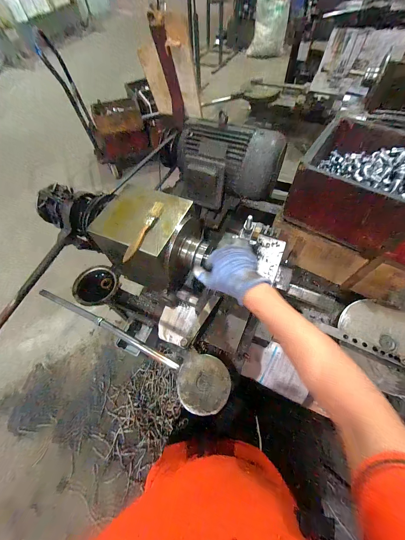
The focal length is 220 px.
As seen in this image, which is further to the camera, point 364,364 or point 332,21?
point 332,21

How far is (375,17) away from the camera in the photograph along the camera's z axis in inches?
68.49

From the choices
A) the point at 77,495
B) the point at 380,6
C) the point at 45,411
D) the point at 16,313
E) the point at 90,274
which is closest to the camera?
the point at 16,313

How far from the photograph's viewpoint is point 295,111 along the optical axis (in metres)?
1.03

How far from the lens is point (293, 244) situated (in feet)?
2.07

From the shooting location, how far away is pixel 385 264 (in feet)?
1.72

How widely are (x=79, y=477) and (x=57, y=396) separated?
15.77 inches

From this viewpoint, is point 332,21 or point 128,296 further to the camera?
point 332,21

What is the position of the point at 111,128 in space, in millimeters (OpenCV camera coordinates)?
(-802, -1244, 1947)

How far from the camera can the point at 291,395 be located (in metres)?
0.54

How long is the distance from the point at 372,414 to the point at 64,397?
58.38 inches

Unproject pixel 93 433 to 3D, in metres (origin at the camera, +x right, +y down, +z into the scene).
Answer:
(-0.550, 0.823, 1.114)

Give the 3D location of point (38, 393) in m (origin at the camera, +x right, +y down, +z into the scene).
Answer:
(-0.878, 0.661, 1.180)

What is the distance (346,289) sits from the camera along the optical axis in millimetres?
644

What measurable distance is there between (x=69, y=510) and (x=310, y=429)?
3.949 feet

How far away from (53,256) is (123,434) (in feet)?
3.37

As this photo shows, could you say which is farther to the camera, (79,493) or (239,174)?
(79,493)

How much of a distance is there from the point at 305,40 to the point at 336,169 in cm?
227.7

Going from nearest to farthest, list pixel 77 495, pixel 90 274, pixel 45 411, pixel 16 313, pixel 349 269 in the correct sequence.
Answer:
pixel 16 313, pixel 349 269, pixel 90 274, pixel 77 495, pixel 45 411

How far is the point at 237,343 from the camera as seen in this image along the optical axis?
1.477 feet

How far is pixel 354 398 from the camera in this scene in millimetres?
246

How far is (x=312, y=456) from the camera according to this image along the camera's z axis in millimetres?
477

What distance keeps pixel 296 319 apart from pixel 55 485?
1.42 m
